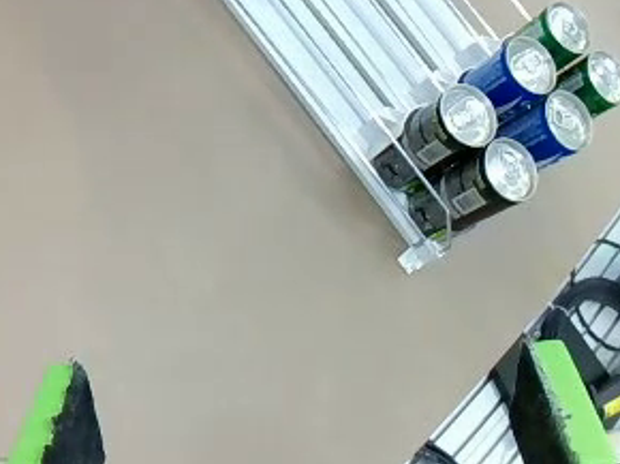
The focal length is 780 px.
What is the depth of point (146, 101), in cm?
62.6
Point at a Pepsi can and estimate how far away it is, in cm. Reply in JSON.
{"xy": [516, 78], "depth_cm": 58.4}
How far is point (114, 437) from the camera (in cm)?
52.8
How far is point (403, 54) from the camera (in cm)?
72.7
